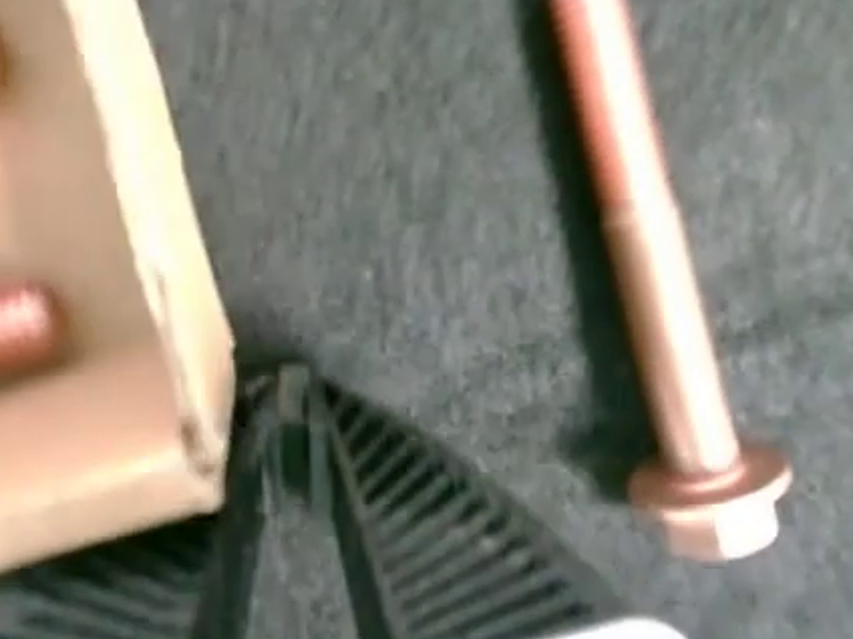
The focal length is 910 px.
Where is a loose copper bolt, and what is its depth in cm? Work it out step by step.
Pixel: (646, 250)
Edges: (551, 24), (737, 558)
Size in the image = √((737 - 551)² + (558 - 24)²) = 565 px
Real size ≈ 8.4 cm
Depth = focal length · real size / size in the image = 910 · 8.4 / 565 = 13.5 cm
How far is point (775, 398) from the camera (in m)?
0.145
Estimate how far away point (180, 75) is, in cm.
13.0
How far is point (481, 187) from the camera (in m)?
0.136
